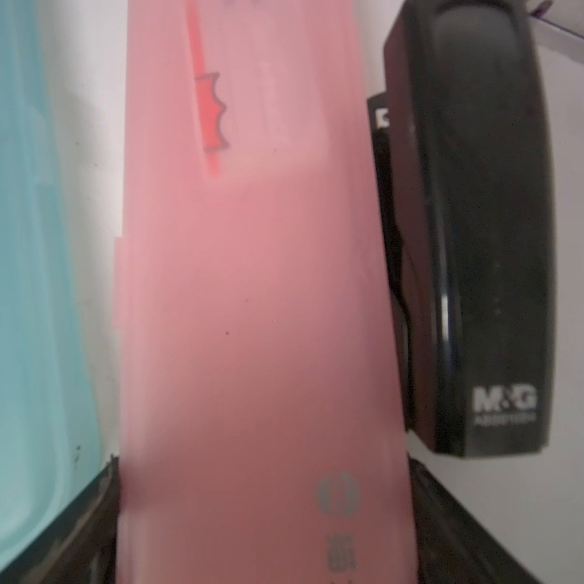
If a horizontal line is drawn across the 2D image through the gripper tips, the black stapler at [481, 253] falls above it.
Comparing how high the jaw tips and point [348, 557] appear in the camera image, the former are higher.
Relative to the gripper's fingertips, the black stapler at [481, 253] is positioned 40 mm to the right, 65 mm up and 0 mm forward.
